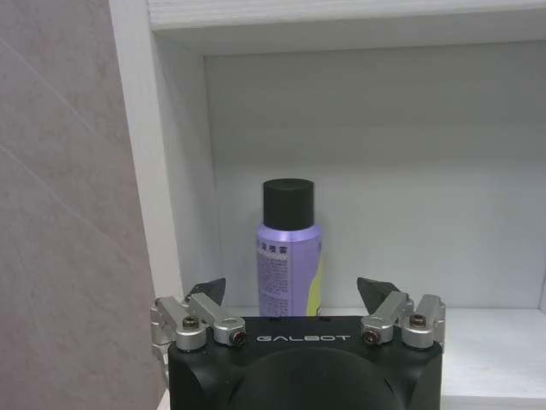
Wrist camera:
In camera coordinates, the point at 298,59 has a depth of 22.9 cm.
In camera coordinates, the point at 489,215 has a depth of 24.9 cm.
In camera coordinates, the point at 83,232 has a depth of 30.7 cm.
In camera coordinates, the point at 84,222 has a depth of 30.4 cm.
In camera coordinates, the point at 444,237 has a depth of 25.6 cm.
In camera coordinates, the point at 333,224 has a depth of 26.1 cm.
